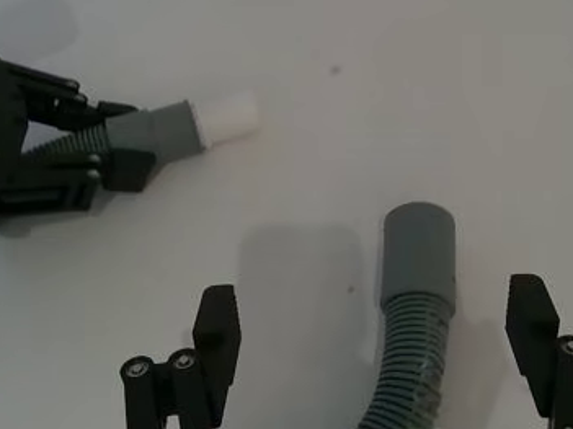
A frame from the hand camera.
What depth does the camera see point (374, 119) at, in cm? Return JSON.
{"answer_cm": 33.9}
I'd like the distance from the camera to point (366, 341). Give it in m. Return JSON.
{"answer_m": 0.262}
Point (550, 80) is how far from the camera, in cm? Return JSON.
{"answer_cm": 33.9}
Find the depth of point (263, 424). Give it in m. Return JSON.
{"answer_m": 0.247}
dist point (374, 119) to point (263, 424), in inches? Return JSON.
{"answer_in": 6.6}
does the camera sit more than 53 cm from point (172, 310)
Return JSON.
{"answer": false}
